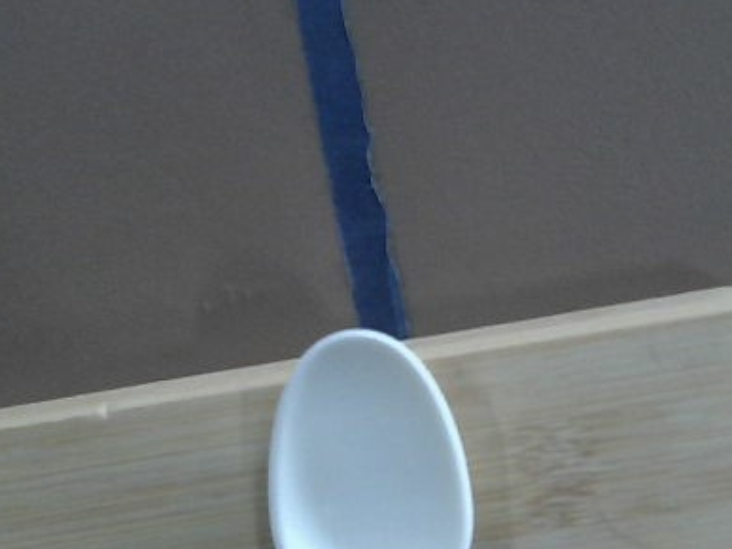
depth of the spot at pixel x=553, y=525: 6.0 inches
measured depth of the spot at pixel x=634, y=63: 6.5 inches
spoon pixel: x=367, y=517
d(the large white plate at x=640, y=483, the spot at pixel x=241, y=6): Not in the image
